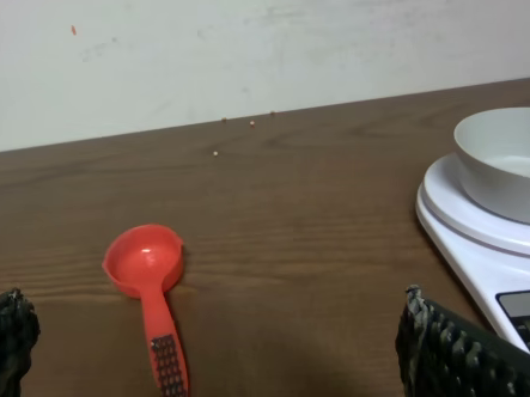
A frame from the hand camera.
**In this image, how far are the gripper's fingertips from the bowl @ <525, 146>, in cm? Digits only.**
35.8

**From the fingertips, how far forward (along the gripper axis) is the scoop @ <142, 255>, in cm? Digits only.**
20.7

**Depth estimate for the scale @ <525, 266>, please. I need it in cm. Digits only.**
26.2

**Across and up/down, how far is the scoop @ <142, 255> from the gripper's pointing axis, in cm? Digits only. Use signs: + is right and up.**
[-6.7, -13.6]

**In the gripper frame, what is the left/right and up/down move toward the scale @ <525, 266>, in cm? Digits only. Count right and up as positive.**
[20.9, -9.5]

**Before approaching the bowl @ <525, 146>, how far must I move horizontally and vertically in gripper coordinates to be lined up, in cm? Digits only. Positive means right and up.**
[26.2, -4.5]

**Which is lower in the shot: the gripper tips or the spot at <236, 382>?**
the spot at <236, 382>

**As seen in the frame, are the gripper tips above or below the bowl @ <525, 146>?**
below

